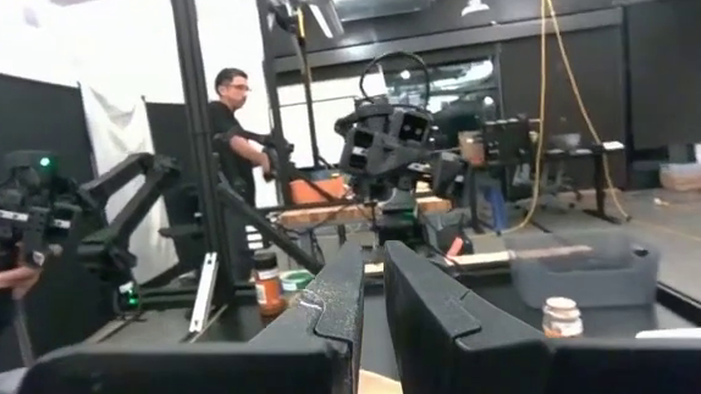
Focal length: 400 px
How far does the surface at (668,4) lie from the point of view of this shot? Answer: 12.7ft
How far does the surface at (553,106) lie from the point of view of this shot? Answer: 13.5ft
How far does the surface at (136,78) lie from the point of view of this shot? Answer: 9.3ft
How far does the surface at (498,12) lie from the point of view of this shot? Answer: 13.3ft
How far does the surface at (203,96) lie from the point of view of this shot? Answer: 2.4ft
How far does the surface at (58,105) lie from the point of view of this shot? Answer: 6.7ft
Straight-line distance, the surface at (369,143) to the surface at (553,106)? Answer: 13.9ft
